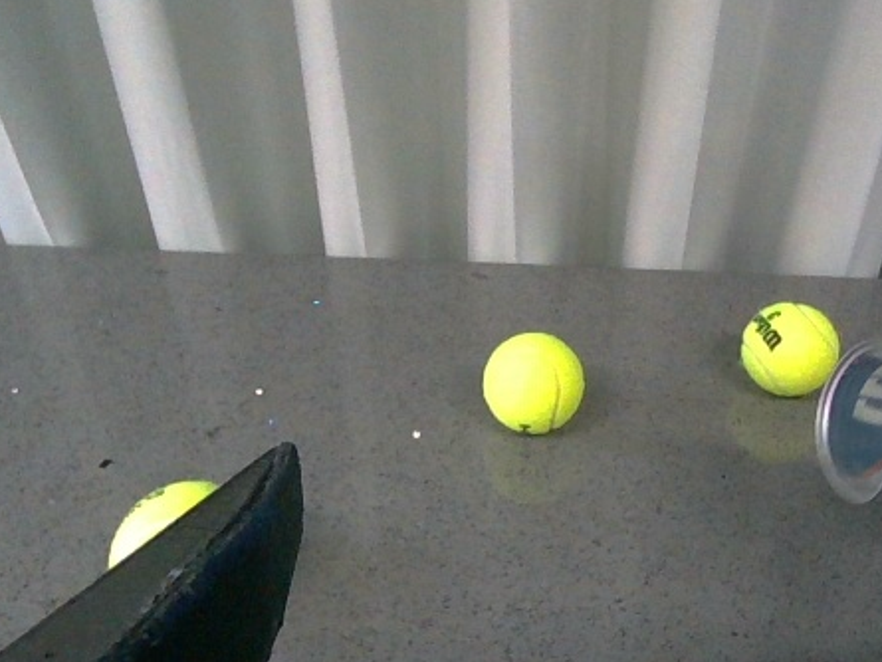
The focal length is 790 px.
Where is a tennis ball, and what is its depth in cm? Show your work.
Location: (536, 381)
Endpoints: (534, 333), (534, 433)
Size in pixels = 433 - 333 = 100 px
Actual size ≈ 6.5 cm
Distance from the camera = focal length · actual size / size in pixels = 790 · 6.5 / 100 = 51.4 cm
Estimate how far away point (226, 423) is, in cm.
53.2
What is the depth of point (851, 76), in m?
0.655
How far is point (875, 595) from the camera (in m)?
0.431
